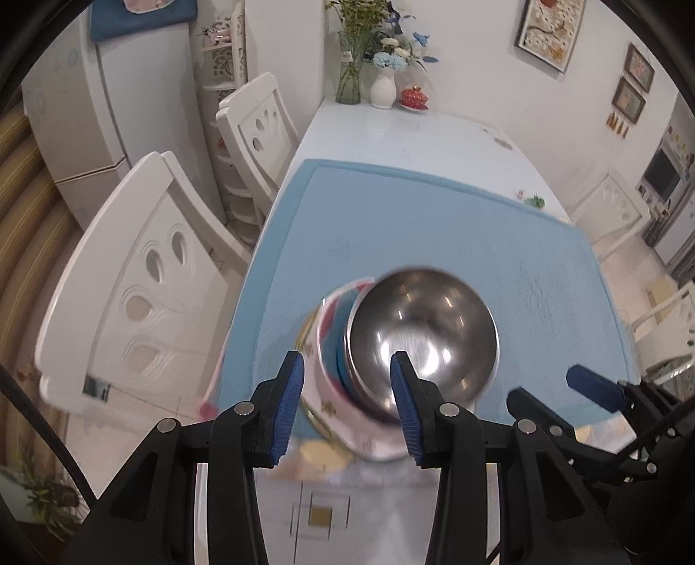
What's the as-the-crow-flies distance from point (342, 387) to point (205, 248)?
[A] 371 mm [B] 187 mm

[A] 371 mm

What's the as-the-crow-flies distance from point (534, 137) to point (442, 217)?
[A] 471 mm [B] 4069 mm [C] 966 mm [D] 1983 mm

[C] 966 mm

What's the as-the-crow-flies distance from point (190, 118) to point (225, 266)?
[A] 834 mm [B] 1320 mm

[A] 834 mm

